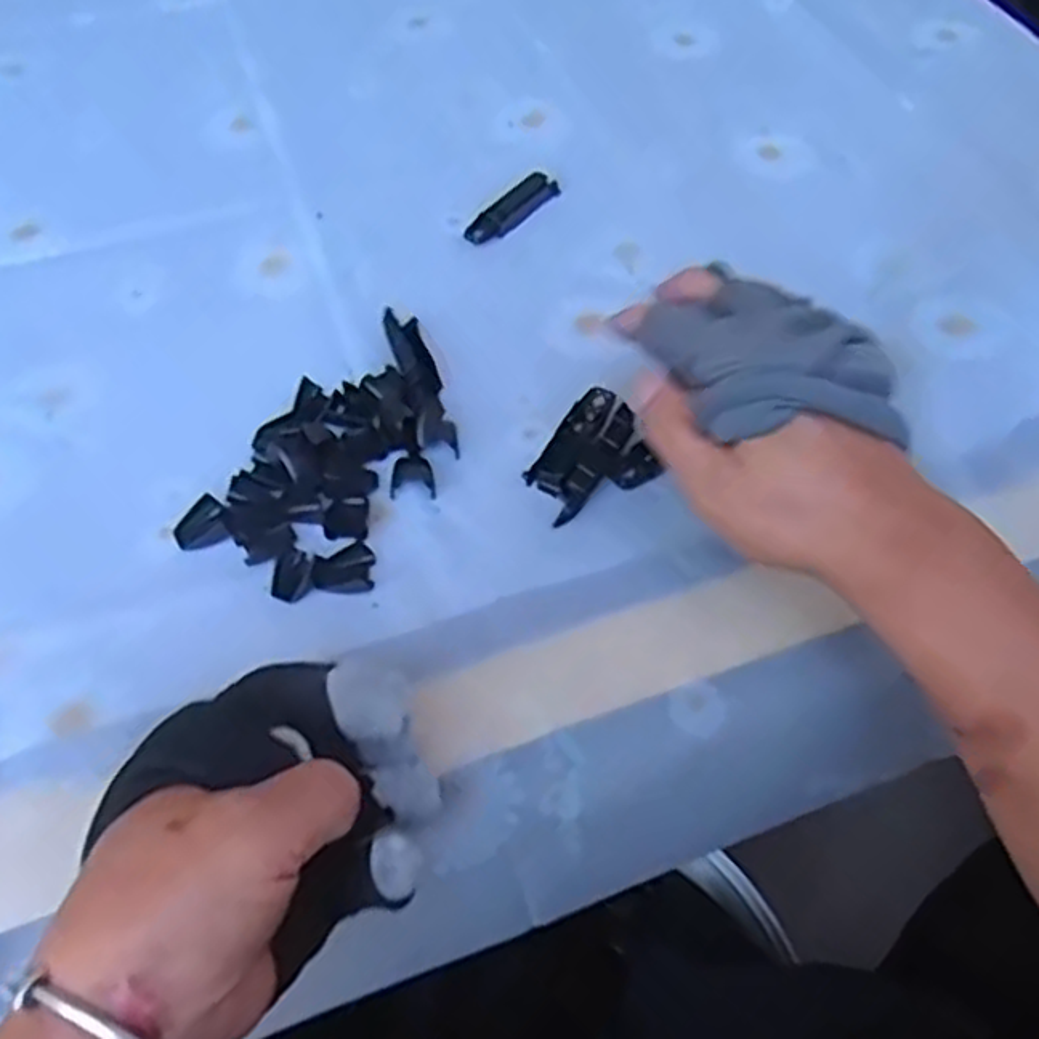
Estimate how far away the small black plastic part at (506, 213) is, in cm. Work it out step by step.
Opposite edges: (468, 242), (552, 179)
Real size ≈ 5.6 cm
Size in the image = √((552 - 468)² + (242 - 179)²) = 105 px
Focal length ≈ 1000 px
Distance = focal length × real size / size in the image = 1000 × 5.6 / 105 = 53.3 cm
